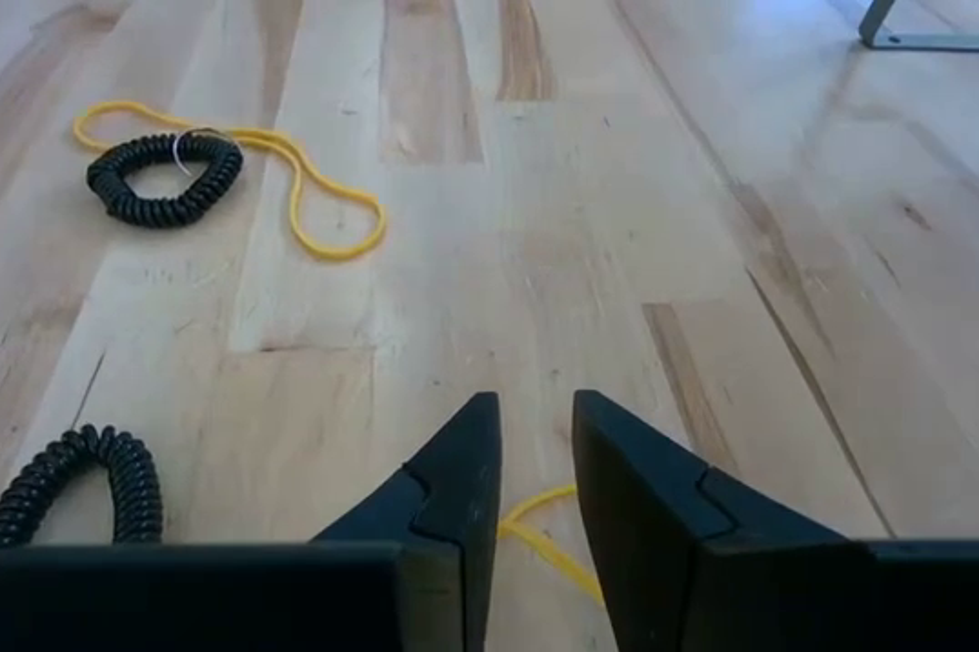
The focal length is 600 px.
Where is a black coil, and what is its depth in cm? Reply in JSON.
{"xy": [150, 212], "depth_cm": 20.4}
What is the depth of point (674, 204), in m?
0.234
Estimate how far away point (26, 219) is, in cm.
20.5
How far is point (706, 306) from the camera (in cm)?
19.9
